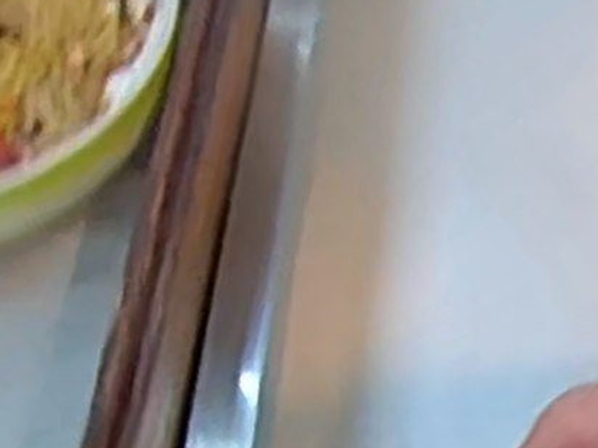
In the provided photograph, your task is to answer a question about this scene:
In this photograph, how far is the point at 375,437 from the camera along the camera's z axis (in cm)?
63.3

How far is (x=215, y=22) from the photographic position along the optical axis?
0.56 m

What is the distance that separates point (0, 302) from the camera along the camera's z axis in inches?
20.24

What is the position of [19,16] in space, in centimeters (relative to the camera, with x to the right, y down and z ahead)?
(-14.6, -10.8, 60.4)

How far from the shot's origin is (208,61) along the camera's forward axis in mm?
558

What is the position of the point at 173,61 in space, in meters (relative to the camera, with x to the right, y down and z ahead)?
(-0.056, -0.072, 0.516)

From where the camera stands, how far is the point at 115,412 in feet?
1.34

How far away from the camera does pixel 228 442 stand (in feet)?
1.96

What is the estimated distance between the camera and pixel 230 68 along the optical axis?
584 millimetres

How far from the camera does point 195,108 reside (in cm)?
54.5

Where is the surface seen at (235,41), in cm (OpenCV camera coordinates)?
(-3.2, -9.2, 59.4)

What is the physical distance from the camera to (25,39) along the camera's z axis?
59.6 centimetres

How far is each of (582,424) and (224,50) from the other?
25.5 centimetres
